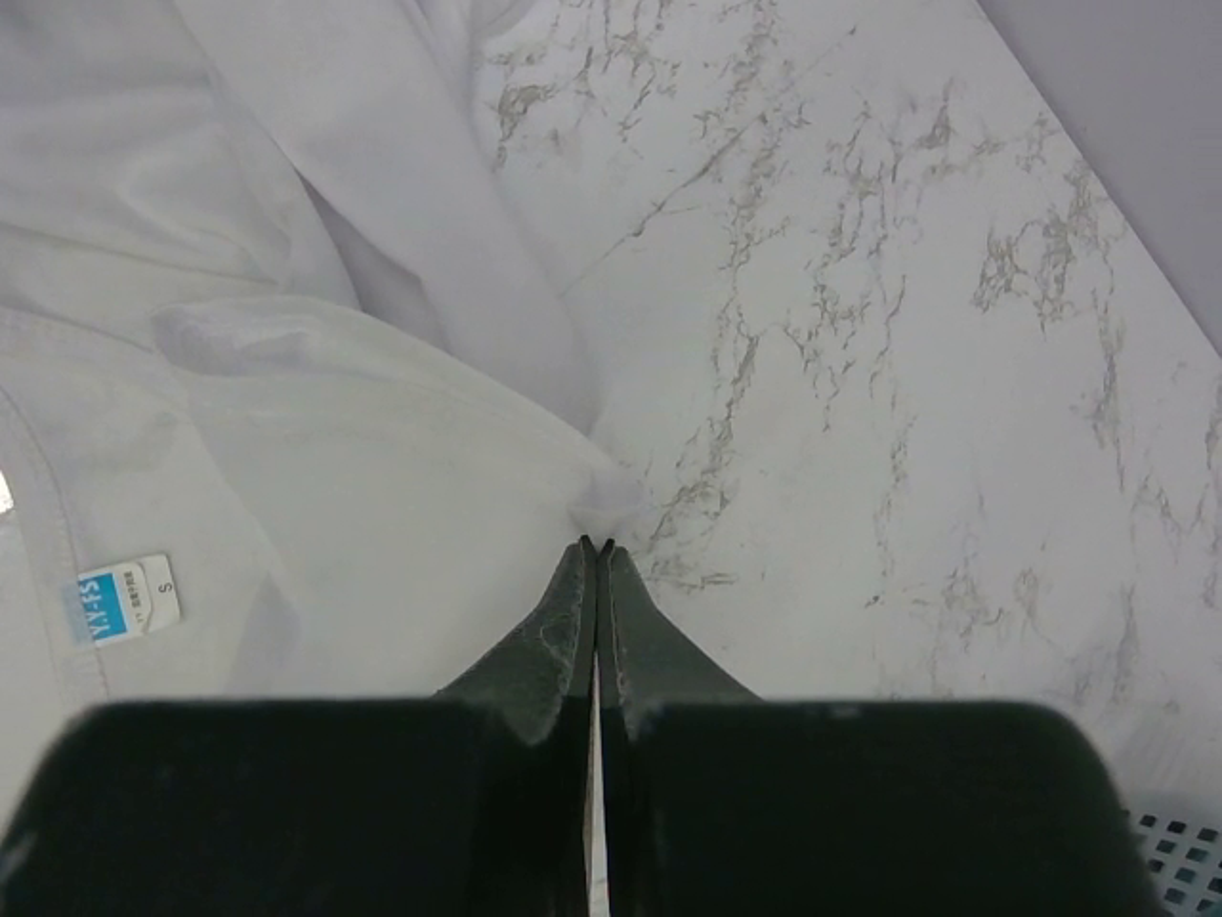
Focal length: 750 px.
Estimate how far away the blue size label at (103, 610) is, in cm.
25.0
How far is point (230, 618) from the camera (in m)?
0.258
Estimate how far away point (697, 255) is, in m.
0.339
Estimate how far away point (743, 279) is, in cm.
34.7
